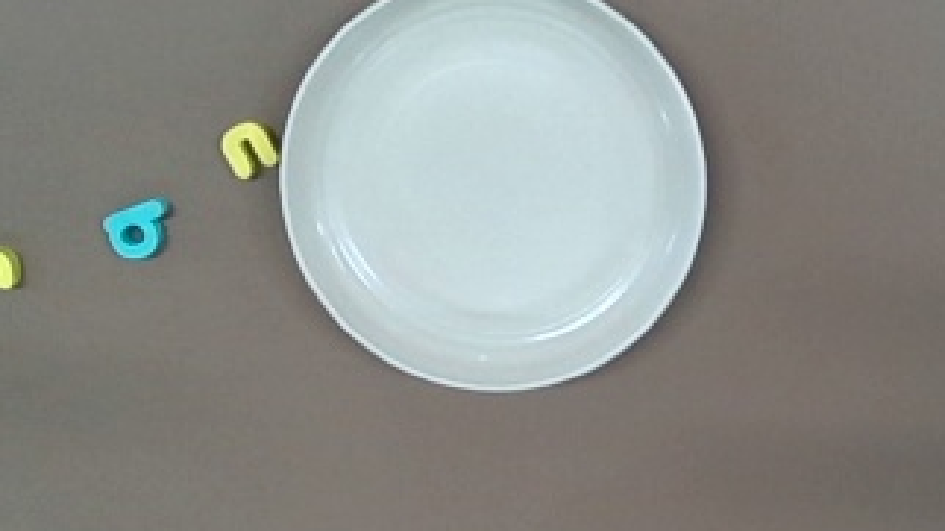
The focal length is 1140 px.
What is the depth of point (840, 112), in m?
0.545
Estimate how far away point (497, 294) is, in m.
0.567
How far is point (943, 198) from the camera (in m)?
0.557
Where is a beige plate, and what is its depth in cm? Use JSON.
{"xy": [494, 180], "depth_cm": 55.1}
